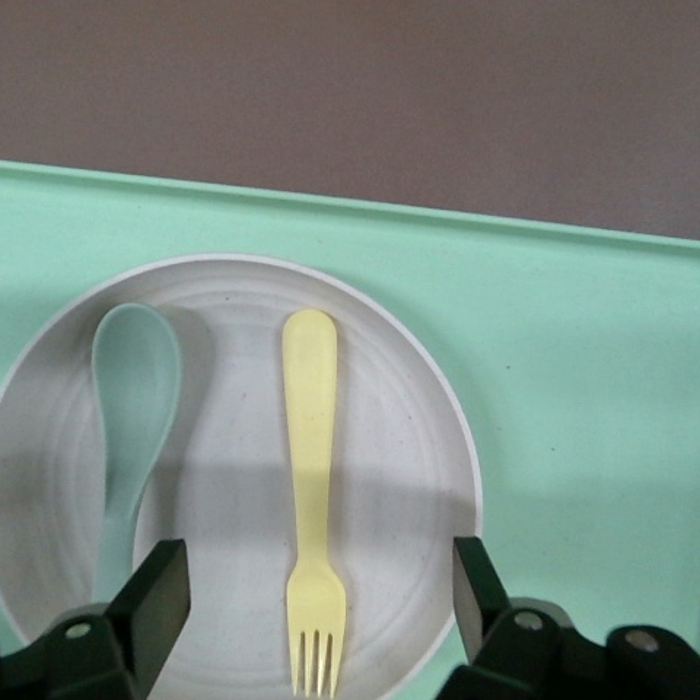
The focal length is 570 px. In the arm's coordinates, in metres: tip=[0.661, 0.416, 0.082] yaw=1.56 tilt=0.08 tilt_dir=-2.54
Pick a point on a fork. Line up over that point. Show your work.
Fork: at (317, 601)
Spot straight below the gripper: (339, 481)
Gap right in the image ≈ -0.009 m
Gap up in the image ≈ -0.049 m
Image right, in the arm's axes = (cos(yaw), sin(yaw)) = (cos(1.56), sin(1.56)) = (0.011, 1.000)
Image up, in the arm's axes = (-sin(yaw), cos(yaw)) = (-1.000, 0.011)
Move = gap right · image right + gap up · image up = -0.009 · (0.011, 1.000) + (-0.049) · (-1.000, 0.011) = (0.049, -0.010) m
New position = tip + move = (0.661, 0.416) + (0.049, -0.010) = (0.710, 0.406) m
Distance to move = √(0.049² + (-0.010)²) = 0.050 m
Already lined up (within 0.02 m)? 0.050 ≥ 0.02, so no
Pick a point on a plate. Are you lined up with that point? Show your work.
Plate: at (404, 463)
Spot straight below the gripper: (339, 481)
Gap right in the image ≈ 0.028 m
Gap up in the image ≈ 0.008 m
Image right, in the arm's axes = (cos(yaw), sin(yaw)) = (cos(1.56), sin(1.56)) = (0.011, 1.000)
Image up, in the arm's axes = (-sin(yaw), cos(yaw)) = (-1.000, 0.011)
Move = gap right · image right + gap up · image up = 0.028 · (0.011, 1.000) + 0.008 · (-1.000, 0.011) = (-0.008, 0.028) m
New position = tip + move = (0.661, 0.416) + (-0.008, 0.028) = (0.653, 0.444) m
Distance to move = √((-0.008)² + 0.028²) = 0.029 m
Lined up (within 0.02 m)? 0.029 ≥ 0.02, so no
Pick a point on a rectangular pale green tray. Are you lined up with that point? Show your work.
Rectangular pale green tray: at (611, 363)
Spot straight below the gripper: (339, 481)
Gap right in the image ≈ 0.116 m
Gap up in the image ≈ 0.049 m
Image right, in the arm's axes = (cos(yaw), sin(yaw)) = (cos(1.56), sin(1.56)) = (0.011, 1.000)
Image up, in the arm's axes = (-sin(yaw), cos(yaw)) = (-1.000, 0.011)
Move = gap right · image right + gap up · image up = 0.116 · (0.011, 1.000) + 0.049 · (-1.000, 0.011) = (-0.048, 0.117) m
New position = tip + move = (0.661, 0.416) + (-0.048, 0.117) = (0.613, 0.533) m
Distance to move = √((-0.048)² + 0.117²) = 0.126 m
Lined up (within 0.02 m)? 0.126 ≥ 0.02, so no
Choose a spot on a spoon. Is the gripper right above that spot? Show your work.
Spoon: at (136, 346)
Spot straight below the gripper: (339, 481)
Gap right in the image ≈ -0.078 m
Gap up in the image ≈ 0.060 m
Image right, in the arm's axes = (cos(yaw), sin(yaw)) = (cos(1.56), sin(1.56)) = (0.011, 1.000)
Image up, in the arm's axes = (-sin(yaw), cos(yaw)) = (-1.000, 0.011)
Move = gap right · image right + gap up · image up = -0.078 · (0.011, 1.000) + 0.060 · (-1.000, 0.011) = (-0.061, -0.077) m
New position = tip + move = (0.661, 0.416) + (-0.061, -0.077) = (0.600, 0.339) m
Distance to move = √((-0.061)² + (-0.077)²) = 0.098 m
Lined up (within 0.02 m)? 0.098 ≥ 0.02, so no
